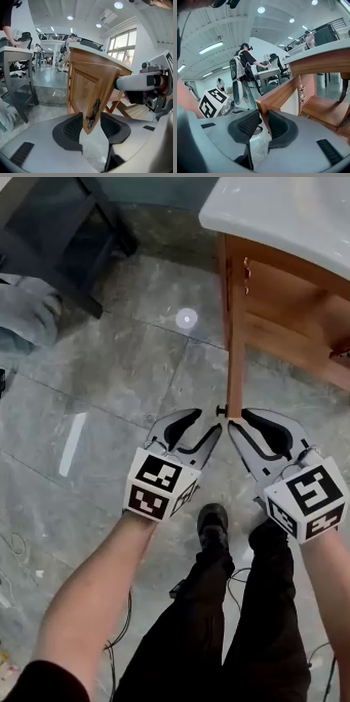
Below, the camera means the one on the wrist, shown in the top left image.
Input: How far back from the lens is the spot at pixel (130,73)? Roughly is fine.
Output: 42 cm.
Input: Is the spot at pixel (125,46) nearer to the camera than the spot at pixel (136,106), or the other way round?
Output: The spot at pixel (136,106).
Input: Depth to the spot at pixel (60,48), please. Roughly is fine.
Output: 163 cm.
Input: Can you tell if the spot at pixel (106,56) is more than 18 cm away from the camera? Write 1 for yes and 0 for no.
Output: 1
